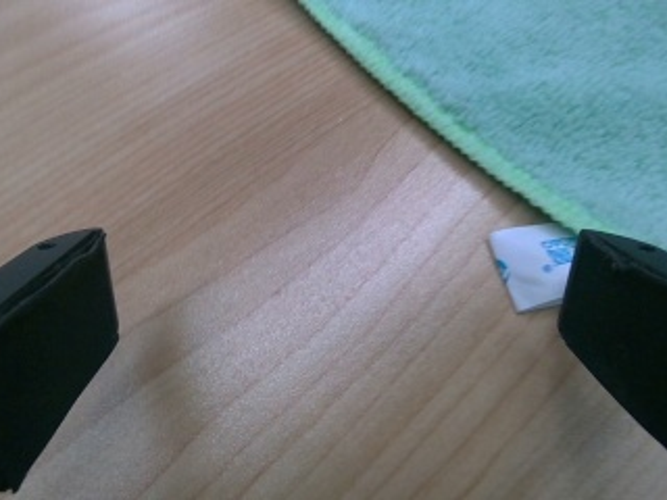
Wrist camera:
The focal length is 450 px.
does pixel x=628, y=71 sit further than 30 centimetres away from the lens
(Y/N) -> N
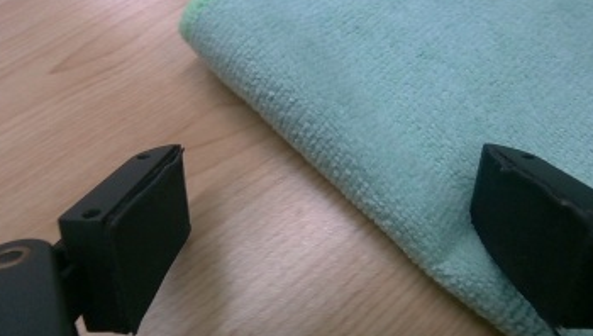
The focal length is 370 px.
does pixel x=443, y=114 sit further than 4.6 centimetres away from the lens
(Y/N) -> Y
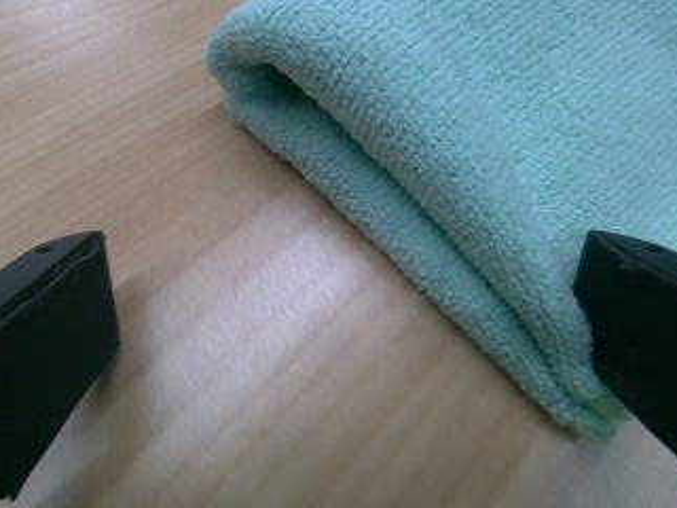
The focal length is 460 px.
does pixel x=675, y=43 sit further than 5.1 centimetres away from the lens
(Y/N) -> Y
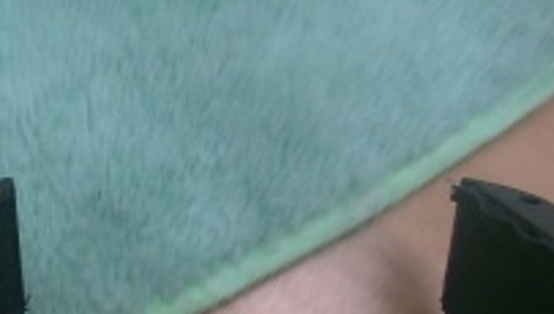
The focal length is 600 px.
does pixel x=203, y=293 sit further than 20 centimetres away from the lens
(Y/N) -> N
